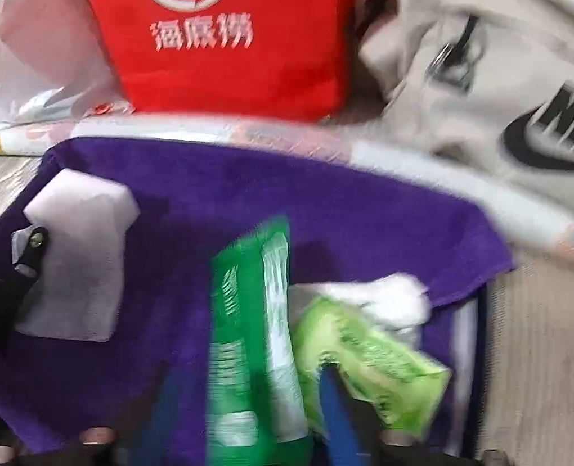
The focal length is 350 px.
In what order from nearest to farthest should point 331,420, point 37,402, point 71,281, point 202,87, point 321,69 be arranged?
point 331,420 → point 37,402 → point 71,281 → point 321,69 → point 202,87

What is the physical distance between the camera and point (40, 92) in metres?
0.278

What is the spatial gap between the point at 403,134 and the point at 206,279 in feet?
0.597

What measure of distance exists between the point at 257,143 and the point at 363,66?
0.423ft

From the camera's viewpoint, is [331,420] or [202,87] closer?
[331,420]

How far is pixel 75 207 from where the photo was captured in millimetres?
195

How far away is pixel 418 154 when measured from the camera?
0.224 metres

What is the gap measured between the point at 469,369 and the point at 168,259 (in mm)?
186

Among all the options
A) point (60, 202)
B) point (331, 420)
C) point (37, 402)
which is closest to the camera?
point (331, 420)

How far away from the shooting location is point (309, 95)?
0.913 feet

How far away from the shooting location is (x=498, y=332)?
18.1 cm

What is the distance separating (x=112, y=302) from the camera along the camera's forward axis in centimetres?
17.6

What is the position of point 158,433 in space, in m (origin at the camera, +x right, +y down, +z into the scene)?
(-0.035, 0.055, 0.079)

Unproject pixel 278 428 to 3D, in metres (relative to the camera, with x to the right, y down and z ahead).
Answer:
(-0.002, 0.078, 0.124)

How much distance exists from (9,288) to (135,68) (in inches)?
9.41

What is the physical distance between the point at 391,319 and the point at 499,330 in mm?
89

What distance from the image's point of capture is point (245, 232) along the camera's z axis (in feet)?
0.718

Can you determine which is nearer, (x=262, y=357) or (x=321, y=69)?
(x=262, y=357)

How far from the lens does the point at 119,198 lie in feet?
0.661

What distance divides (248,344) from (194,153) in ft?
0.466

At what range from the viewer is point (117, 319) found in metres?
0.178

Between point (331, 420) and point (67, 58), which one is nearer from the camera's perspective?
point (331, 420)

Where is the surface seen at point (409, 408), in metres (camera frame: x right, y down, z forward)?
(0.054, 0.072, 0.127)
